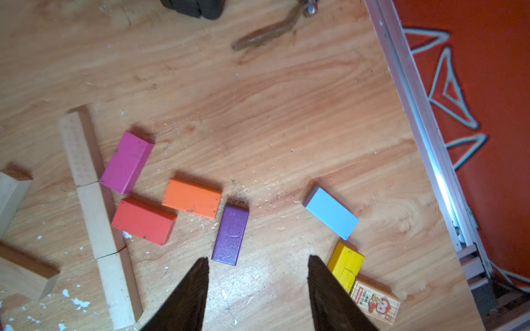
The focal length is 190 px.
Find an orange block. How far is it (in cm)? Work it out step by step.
Pixel: (186, 197)
Opposite edges: (166, 191), (218, 206)
Span in pixels = sqrt((218 - 166)^2 + (206 - 191)^2) = 54 px
True span: about 6.1 cm
Distance = focal length * true span / span in pixels = 190 * 6.1 / 54 = 21.5 cm
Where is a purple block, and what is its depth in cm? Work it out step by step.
Pixel: (118, 178)
Opposite edges: (113, 189), (139, 138)
Span in pixels = sqrt((139 - 113)^2 + (189 - 138)^2) = 57 px
True span: about 6.0 cm
Distance = focal length * true span / span in pixels = 190 * 6.0 / 57 = 20.0 cm
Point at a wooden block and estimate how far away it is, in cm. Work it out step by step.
Pixel: (138, 218)
Opposite edges: (116, 210), (171, 231)
Span in pixels = sqrt((171 - 116)^2 + (231 - 210)^2) = 59 px
True span: about 6.3 cm
Distance = focal length * true span / span in pixels = 190 * 6.3 / 59 = 20.3 cm
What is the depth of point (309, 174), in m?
0.234
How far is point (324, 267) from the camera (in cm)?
8.3
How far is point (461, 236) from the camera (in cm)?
27.1
